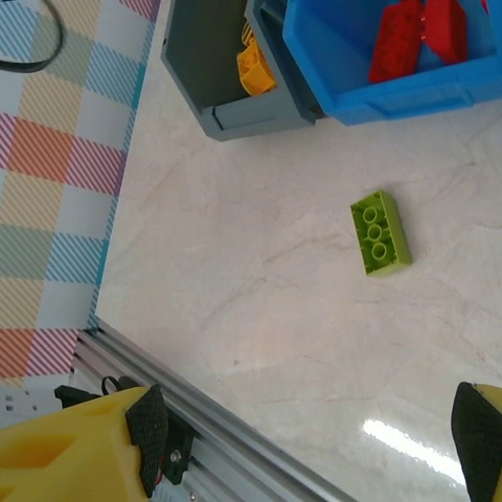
Is the lime green lego seen at [380, 230] narrow enough for the fingers, given they open to 0.053 meters? Return a boolean.
Answer:
true
With respect to the picture, does the lime green lego seen at [380, 230] head down or up to reach the blue bin seen at [328, 33]?
Answer:
up
Would the blue bin seen at [328, 33] need to be nudged right or left to be horizontally centred in the image?
Answer:
left
Which way should someone move the lime green lego seen at [380, 230] so it appears centred left-to-right in the photo, with the camera unchanged?
Answer:
left
